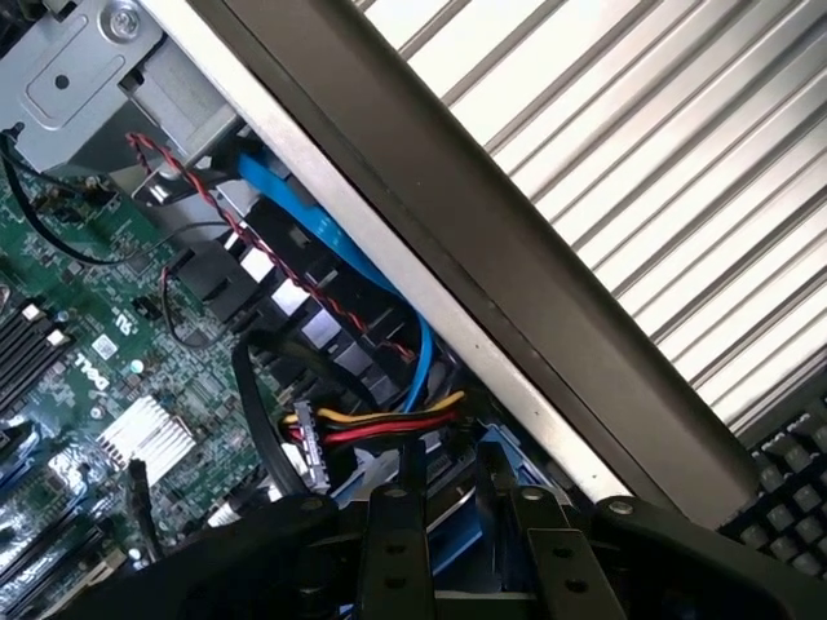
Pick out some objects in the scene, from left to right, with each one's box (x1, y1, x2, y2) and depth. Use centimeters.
- green motherboard: [0, 180, 258, 615], 31.7 cm
- black cable: [0, 136, 226, 267], 28.6 cm
- silver heat sink: [97, 397, 195, 487], 31.2 cm
- black cable: [128, 460, 165, 562], 26.0 cm
- black cable: [231, 332, 308, 496], 14.8 cm
- blue flat cable: [239, 154, 434, 412], 16.1 cm
- ribbed silver metal panel: [358, 0, 827, 425], 32.3 cm
- blue plastic part: [432, 501, 482, 575], 21.3 cm
- black keyboard: [721, 373, 827, 580], 29.8 cm

